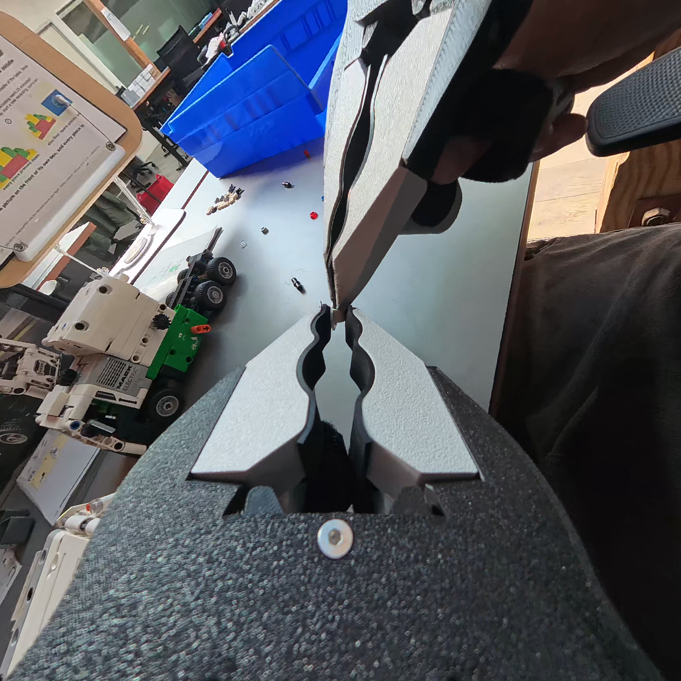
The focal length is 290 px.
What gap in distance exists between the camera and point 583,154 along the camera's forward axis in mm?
1001

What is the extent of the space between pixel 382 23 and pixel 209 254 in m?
0.258

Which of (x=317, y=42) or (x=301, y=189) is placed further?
(x=317, y=42)

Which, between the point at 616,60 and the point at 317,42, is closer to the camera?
the point at 616,60

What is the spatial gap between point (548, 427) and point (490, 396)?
0.164 m

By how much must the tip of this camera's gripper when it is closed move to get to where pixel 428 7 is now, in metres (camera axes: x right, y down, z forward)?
(0.027, -0.089, -0.064)

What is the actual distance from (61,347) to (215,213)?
31.1cm

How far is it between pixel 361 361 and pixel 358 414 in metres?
0.028

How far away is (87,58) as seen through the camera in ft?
14.158

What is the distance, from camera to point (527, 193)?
177 mm

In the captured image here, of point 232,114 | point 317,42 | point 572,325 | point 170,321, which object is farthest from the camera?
point 317,42

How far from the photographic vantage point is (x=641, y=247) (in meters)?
0.264

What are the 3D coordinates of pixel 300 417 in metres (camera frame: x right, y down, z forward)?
(-0.011, 0.021, 0.077)

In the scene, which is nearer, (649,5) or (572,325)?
(649,5)

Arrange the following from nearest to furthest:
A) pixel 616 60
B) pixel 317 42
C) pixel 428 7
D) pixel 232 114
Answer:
1. pixel 428 7
2. pixel 616 60
3. pixel 232 114
4. pixel 317 42

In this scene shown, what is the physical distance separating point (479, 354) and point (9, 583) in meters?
0.464

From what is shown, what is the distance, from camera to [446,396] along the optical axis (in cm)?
8.4

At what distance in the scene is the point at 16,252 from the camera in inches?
15.17

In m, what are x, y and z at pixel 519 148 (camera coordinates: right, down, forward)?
(0.066, -0.071, 0.106)

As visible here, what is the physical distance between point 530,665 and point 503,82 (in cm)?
14.1

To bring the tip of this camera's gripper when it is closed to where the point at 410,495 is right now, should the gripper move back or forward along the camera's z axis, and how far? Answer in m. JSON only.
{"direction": "back", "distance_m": 0.093}

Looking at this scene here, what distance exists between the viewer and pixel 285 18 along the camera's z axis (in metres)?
0.434

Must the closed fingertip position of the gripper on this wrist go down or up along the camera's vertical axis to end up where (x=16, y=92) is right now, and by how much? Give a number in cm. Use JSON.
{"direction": "up", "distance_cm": 32.8}

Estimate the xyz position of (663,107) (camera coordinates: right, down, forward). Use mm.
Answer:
(230, -166, 204)

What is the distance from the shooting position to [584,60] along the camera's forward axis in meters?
0.107

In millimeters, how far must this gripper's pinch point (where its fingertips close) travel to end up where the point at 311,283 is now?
104

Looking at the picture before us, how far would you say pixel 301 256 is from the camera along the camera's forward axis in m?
0.274
